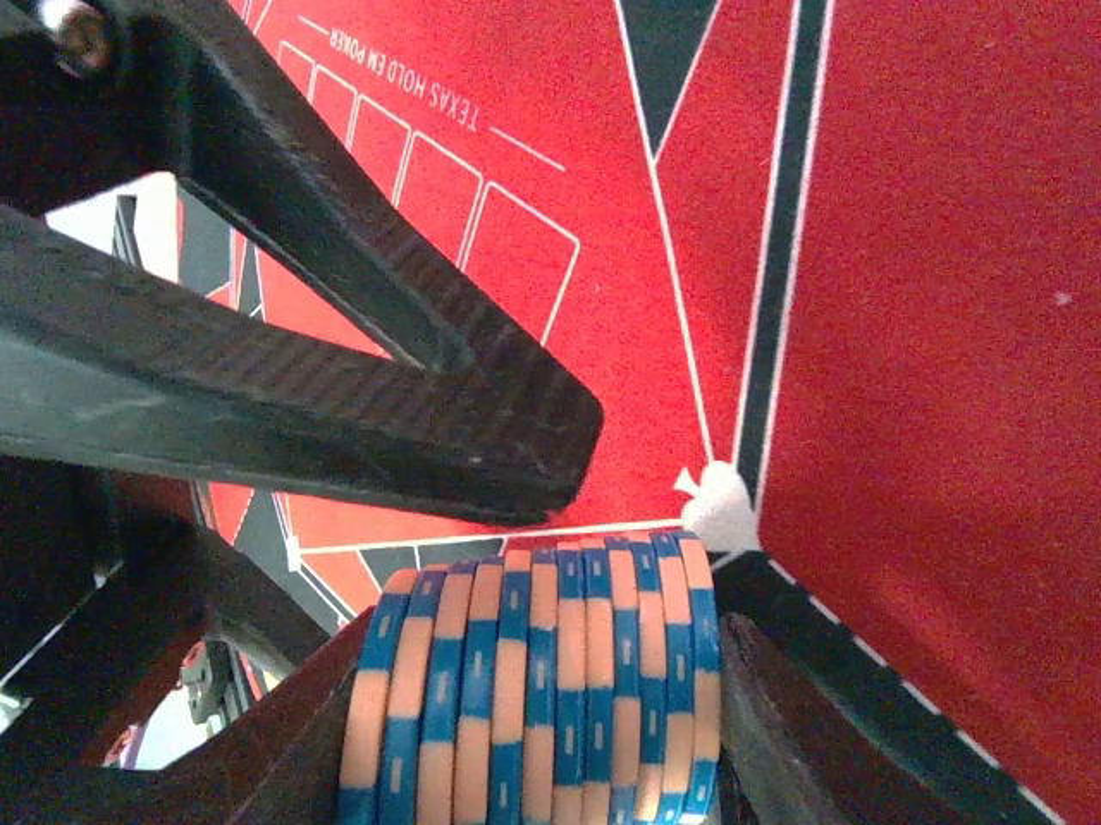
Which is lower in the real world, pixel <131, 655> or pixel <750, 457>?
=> pixel <750, 457>
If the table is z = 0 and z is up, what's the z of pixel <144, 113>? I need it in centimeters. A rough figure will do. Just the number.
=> 7
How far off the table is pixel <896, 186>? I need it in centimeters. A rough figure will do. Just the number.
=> 0
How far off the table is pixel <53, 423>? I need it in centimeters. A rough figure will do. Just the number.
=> 9
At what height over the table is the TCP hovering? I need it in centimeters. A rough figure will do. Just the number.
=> 3
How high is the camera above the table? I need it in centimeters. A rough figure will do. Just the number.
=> 9
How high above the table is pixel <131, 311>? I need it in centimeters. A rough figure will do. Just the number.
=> 8
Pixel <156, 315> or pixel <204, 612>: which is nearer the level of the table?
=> pixel <204, 612>
